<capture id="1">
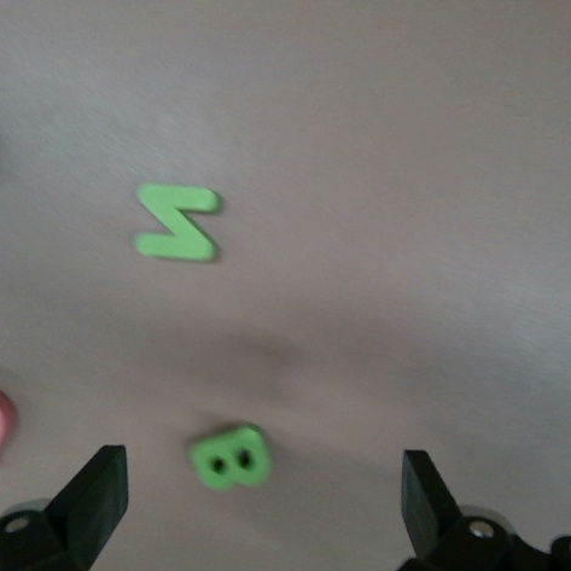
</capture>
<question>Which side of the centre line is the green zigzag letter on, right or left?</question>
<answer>Left</answer>
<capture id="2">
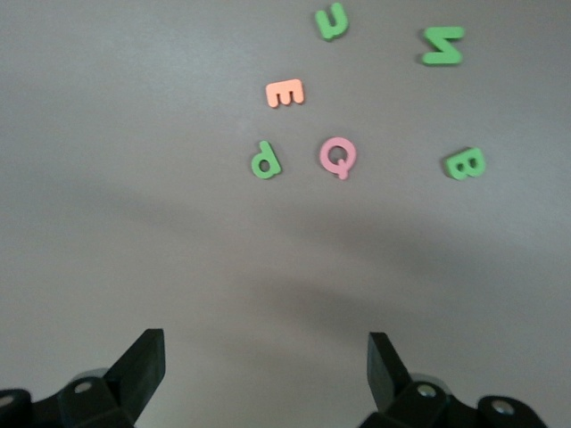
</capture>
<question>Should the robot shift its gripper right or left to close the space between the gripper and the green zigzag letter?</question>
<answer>Right</answer>
